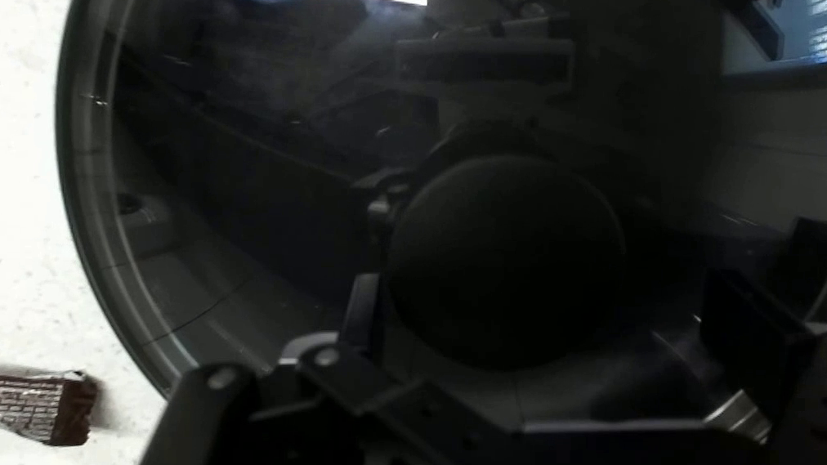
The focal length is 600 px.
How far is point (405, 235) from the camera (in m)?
0.147
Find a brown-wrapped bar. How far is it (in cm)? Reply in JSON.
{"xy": [0, 402], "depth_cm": 27.0}
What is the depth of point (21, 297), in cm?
28.1
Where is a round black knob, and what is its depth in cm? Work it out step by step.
Position in the image: (507, 259)
Endpoints: (425, 340), (586, 179)
Span in the image = sqrt((586 - 425)^2 + (340 - 179)^2) = 228 px
Real span: about 5.6 cm
Depth = focal length * real span / span in the image = 600 * 5.6 / 228 = 14.7 cm
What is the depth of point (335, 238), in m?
0.263
